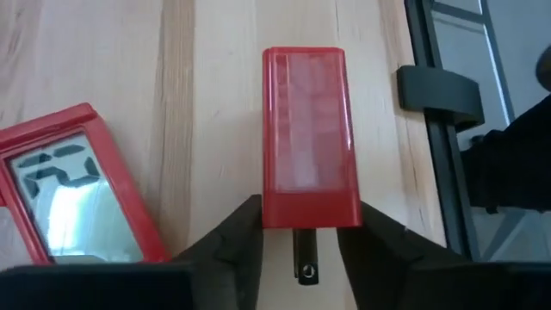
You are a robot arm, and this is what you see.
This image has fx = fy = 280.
**For someone standing across from the camera and looking straight back at it, is the red clock to the left or right of the red charger?**
right

**If the red clock stays put and the red charger is nudged sideways toward it, is the red charger nudged left or right?**
left

**Compared with the red clock, does the red charger have more room between it and the photo's bottom edge?**
yes

